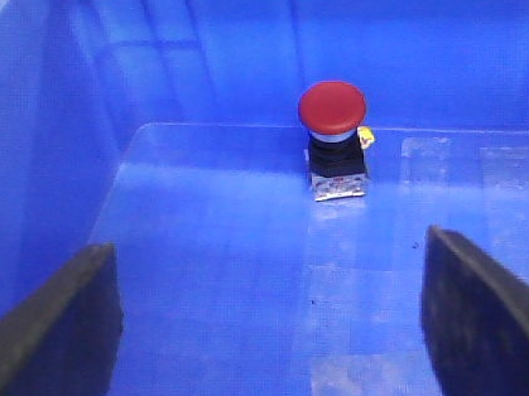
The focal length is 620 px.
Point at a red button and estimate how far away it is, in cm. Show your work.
Location: (332, 105)
Edges: (299, 107), (365, 107)
Size in the image = 365 - 299 = 66 px
True size ~ 3.6 cm
Depth = focal length * true size / size in the image = 620 * 3.6 / 66 = 33.8 cm
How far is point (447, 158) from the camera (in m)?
0.394
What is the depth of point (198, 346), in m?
0.334
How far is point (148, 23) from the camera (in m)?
0.384
